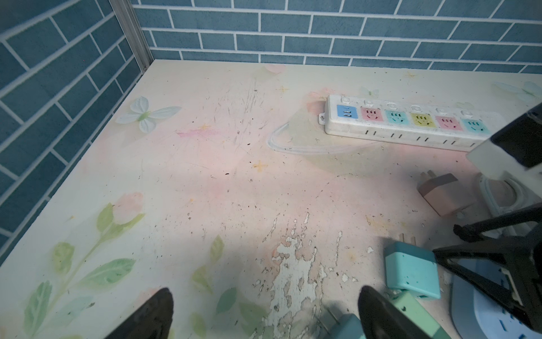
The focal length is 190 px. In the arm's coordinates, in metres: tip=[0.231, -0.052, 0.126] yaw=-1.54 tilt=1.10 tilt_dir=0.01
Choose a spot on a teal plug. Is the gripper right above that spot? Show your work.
Teal plug: pixel (412, 271)
Spot straight below the gripper: (259, 310)
Gap right in the picture ≈ 0.153 m
Gap up in the picture ≈ 0.028 m
Picture right, in the arm's axes = (cos(yaw), sin(yaw)) = (cos(-1.54), sin(-1.54)) = (0.031, -1.000)
Picture up, in the arm's axes = (-sin(yaw), cos(yaw)) = (1.000, 0.031)
Move = gap right × picture right + gap up × picture up = 0.153 × (0.031, -1.000) + 0.028 × (1.000, 0.031) = (0.033, -0.152) m
Goal = tip + move = (0.231, -0.052) + (0.033, -0.152) = (0.264, -0.204) m
Length of the move = √(0.033² + (-0.152)²) = 0.156 m
Lined up (within 0.02 m)? 0.156 ≥ 0.02, so no
